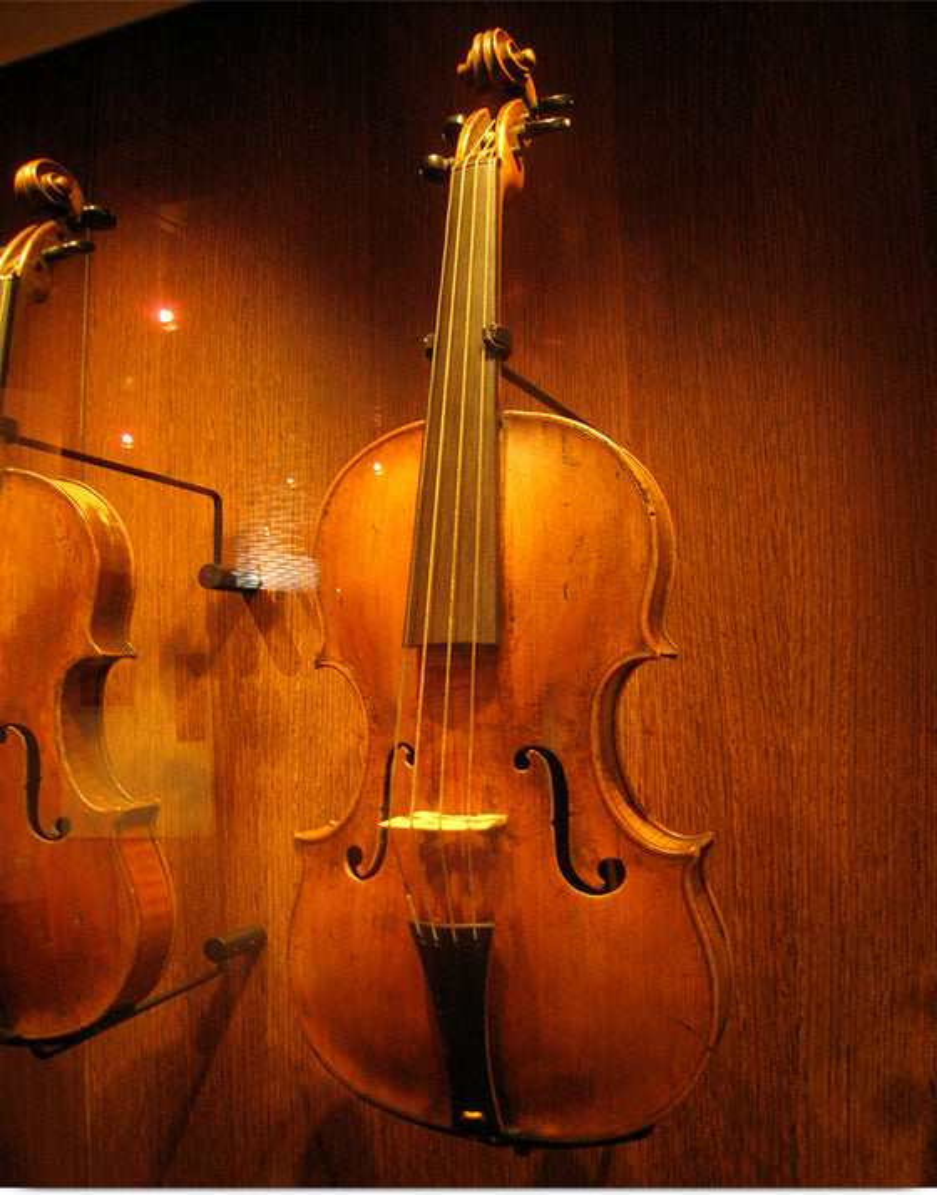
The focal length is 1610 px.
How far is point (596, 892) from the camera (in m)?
0.73
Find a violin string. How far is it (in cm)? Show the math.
Pixel: (459, 526)
Opposite edges: (452, 921), (486, 138)
Size in the image = √((486 - 452)² + (921 - 138)²) = 784 px
Real size ≈ 40.9 cm
Depth = focal length × real size / size in the image = 1610 × 40.9 / 784 = 84.0 cm
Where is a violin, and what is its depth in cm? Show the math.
Pixel: (499, 742)
Opposite edges: (474, 47), (516, 1143)
Size in the image = √((516 - 474)² + (1143 - 47)²) = 1097 px
Real size ≈ 51.7 cm
Depth = focal length × real size / size in the image = 1610 × 51.7 / 1097 = 75.9 cm
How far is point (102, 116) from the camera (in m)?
1.13
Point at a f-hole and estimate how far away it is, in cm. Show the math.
Pixel: (563, 827)
Opposite edges: (529, 747), (603, 894)
Size in the image = √((603 - 529)² + (894 - 747)²) = 165 px
Real size ≈ 7.5 cm
Depth = focal length × real size / size in the image = 1610 × 7.5 / 165 = 73.2 cm
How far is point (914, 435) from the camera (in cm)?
90.6
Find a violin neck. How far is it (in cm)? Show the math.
Pixel: (462, 429)
Opposite edges: (449, 643), (476, 161)
Size in the image = √((476 - 449)² + (643 - 161)²) = 483 px
Real size ≈ 23.7 cm
Depth = focal length × real size / size in the image = 1610 × 23.7 / 483 = 79.0 cm
